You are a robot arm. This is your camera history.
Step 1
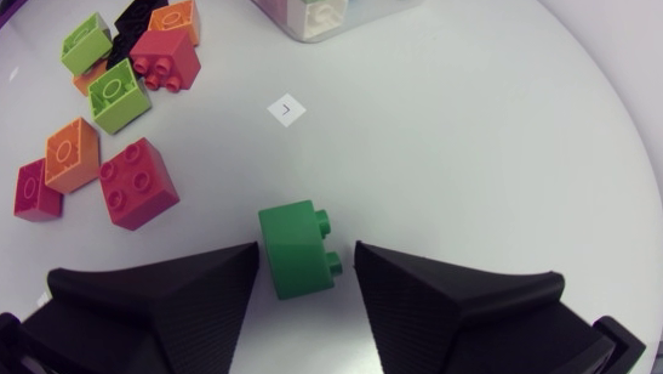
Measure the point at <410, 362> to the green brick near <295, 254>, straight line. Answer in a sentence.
The distance separating the point at <410, 362> and the green brick near <295, 254> is roughly 5.1 cm.

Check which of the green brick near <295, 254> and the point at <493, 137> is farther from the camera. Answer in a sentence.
When the green brick near <295, 254> and the point at <493, 137> are compared by camera distance, the farther is the point at <493, 137>.

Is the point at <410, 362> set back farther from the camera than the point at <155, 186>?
No

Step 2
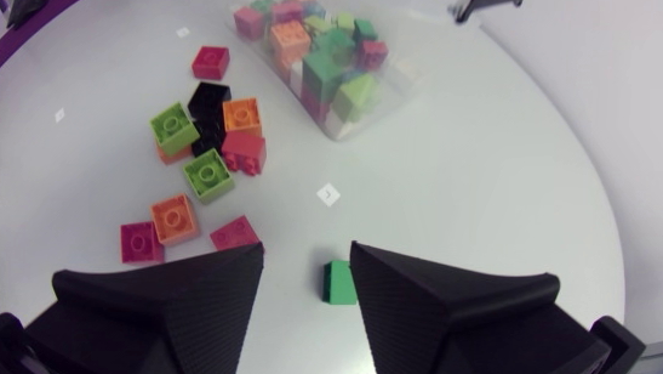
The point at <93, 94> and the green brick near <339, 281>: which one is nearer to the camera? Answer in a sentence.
Between the point at <93, 94> and the green brick near <339, 281>, the one that comes first in depth is the green brick near <339, 281>.

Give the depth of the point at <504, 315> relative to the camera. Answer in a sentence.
The point at <504, 315> is at a depth of 4.7 cm.

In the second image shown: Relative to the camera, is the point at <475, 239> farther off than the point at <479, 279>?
Yes

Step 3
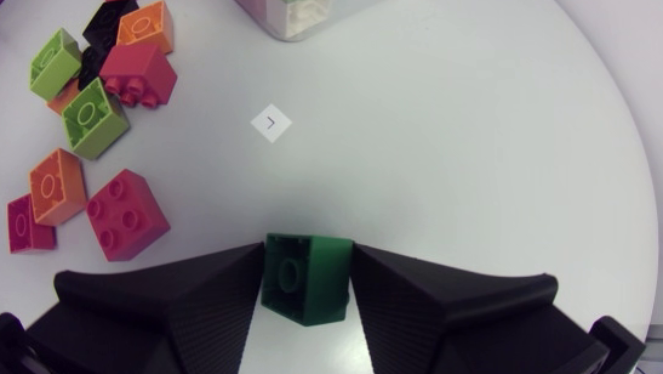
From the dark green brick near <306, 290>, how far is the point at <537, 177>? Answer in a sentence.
As the crow flies, the dark green brick near <306, 290> to the point at <537, 177> is 16.8 cm.

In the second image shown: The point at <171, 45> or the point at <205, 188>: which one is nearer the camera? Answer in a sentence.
When the point at <171, 45> and the point at <205, 188> are compared by distance to the camera, the closer is the point at <205, 188>.

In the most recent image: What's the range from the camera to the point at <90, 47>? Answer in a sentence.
The distance from the camera to the point at <90, 47> is 10.4 cm.

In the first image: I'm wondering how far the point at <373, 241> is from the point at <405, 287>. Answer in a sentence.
The point at <405, 287> and the point at <373, 241> sit about 5.2 cm from each other.

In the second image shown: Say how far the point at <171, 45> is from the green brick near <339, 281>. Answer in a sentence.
In the real scene, the point at <171, 45> and the green brick near <339, 281> are separated by 32.8 cm, point to point.

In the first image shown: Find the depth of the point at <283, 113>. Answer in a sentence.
The point at <283, 113> is at a depth of 14.0 cm.

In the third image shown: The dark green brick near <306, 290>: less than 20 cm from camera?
Yes

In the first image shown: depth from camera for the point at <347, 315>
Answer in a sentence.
The range from the camera to the point at <347, 315> is 11.4 cm.

